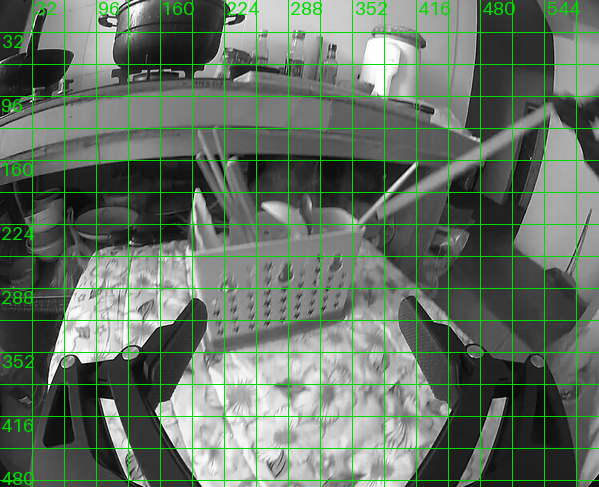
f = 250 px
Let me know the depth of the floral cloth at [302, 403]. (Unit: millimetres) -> ~221 millimetres.
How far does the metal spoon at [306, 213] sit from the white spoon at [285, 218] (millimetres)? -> ~44 millimetres.
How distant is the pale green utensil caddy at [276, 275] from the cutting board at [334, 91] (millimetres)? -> ~338 millimetres.
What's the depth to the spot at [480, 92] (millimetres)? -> ~3159 millimetres.
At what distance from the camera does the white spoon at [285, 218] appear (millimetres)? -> ~242 millimetres.
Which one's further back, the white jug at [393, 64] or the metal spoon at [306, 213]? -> The white jug.
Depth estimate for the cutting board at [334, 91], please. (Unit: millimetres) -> ~386 millimetres.
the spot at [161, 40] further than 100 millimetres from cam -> Yes.
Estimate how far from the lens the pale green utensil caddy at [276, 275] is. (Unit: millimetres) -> ~252 millimetres.
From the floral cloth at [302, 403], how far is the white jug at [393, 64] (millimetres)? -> ~926 millimetres.
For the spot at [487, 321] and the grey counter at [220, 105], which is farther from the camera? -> The spot at [487, 321].
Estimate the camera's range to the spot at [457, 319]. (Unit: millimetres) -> ~1042 millimetres.
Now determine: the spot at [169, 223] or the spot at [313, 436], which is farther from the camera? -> The spot at [169, 223].
